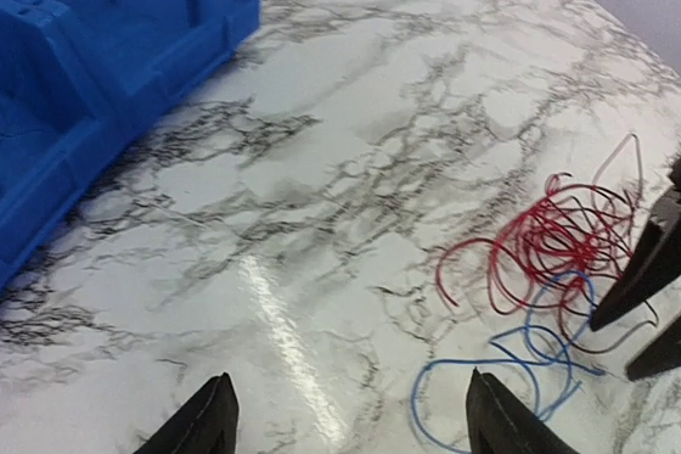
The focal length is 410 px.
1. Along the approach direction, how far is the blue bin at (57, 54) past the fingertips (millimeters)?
129
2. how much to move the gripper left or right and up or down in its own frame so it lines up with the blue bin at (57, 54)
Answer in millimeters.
161 to the left, 78 up
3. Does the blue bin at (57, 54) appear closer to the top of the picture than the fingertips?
yes
